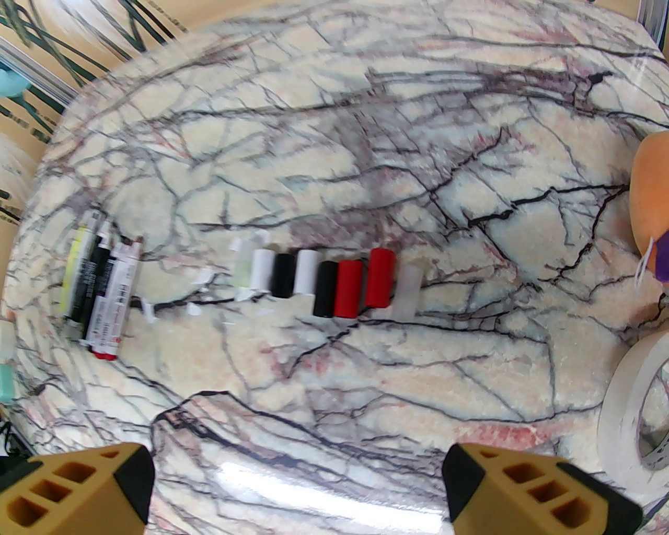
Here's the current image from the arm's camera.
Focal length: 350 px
**Question:** Which of the two, the surface at <414, 434> or the surface at <350, 92>, is further from the camera?
**Answer:** The surface at <350, 92>.

**Question:** Checking: how far is the surface at <233, 136> from my camera right now?
**Answer:** 329 millimeters.

**Question:** What's the camera depth reading for the surface at <215, 426>?
**Answer:** 256 millimeters.

**Question:** What's the camera depth reading for the surface at <92, 310>?
**Answer:** 329 millimeters.

**Question:** Is the surface at <78, 241> less than 200 millimeters from the camera? Yes or no?
**Answer:** No.

**Question:** Report the depth value at the surface at <43, 430>.
**Answer:** 351 millimeters.

